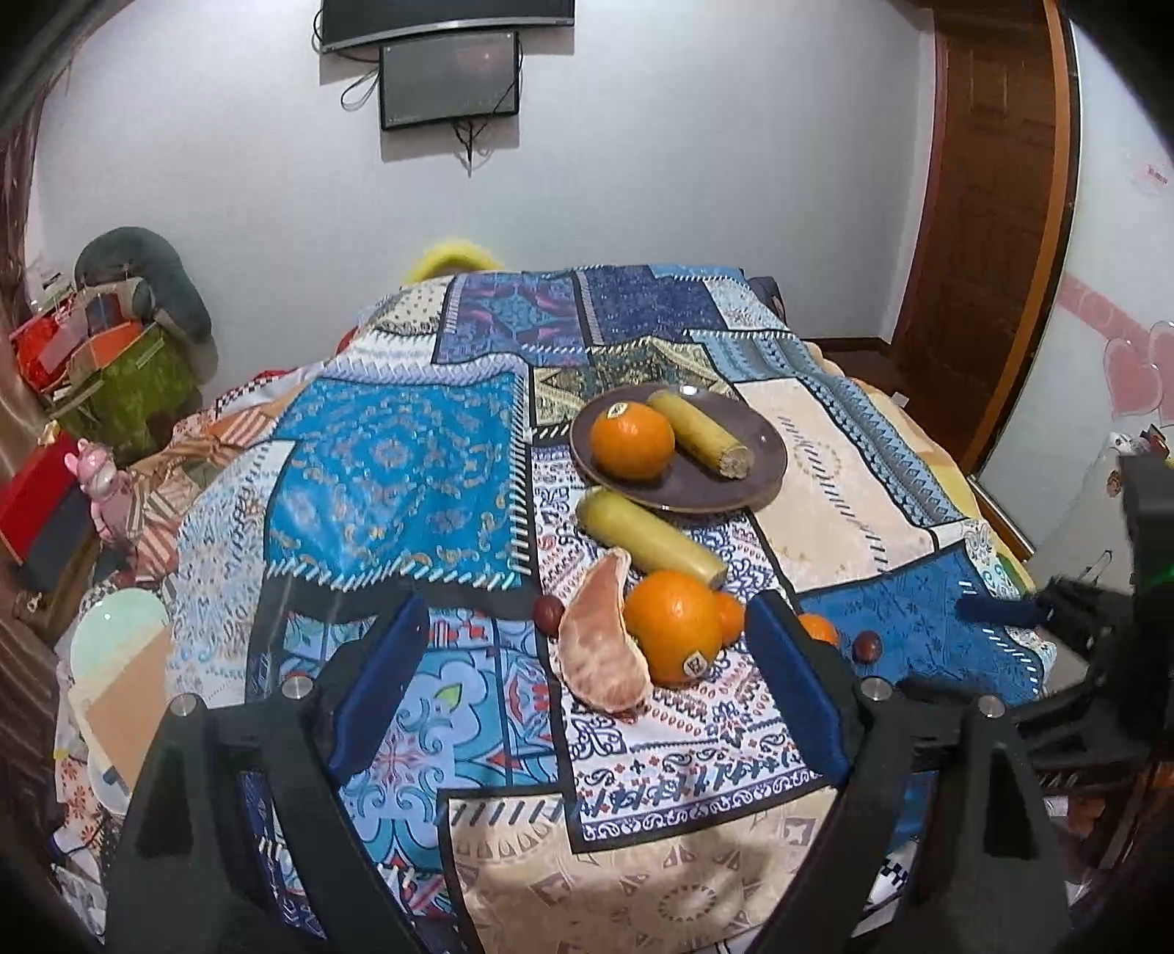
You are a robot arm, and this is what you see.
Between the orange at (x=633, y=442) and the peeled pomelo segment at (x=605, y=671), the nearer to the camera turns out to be the peeled pomelo segment.
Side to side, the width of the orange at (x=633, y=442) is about 6.4 cm.
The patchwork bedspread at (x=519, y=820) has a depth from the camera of 17.0 cm.
